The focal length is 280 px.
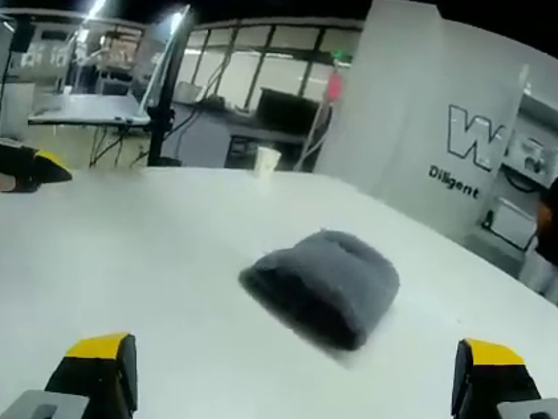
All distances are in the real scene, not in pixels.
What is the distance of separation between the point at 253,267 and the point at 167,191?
29.9 centimetres

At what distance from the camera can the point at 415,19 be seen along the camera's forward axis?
7.003 ft

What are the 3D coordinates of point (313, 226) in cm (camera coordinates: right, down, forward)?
(7.5, 3.6, 60.7)

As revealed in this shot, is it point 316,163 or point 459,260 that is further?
point 316,163

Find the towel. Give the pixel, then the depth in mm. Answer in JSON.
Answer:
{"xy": [325, 285], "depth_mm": 285}

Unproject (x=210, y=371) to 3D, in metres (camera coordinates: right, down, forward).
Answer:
(-0.060, 0.140, 0.208)

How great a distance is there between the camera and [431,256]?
661mm

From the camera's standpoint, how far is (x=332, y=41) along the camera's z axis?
11.084 feet

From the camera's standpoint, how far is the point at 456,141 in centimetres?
217.8

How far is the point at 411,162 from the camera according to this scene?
246.0 cm

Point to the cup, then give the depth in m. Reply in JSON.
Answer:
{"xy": [268, 159], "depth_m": 0.812}

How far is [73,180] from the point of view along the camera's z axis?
1.428 ft

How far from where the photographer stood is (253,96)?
4.33 m

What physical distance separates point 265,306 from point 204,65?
580.1cm

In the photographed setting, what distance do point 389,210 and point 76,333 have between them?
1.01 meters

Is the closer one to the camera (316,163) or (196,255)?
(196,255)

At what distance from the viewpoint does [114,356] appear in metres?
0.07

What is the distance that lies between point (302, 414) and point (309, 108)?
348.4 centimetres

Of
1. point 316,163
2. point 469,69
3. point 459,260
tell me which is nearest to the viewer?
point 459,260
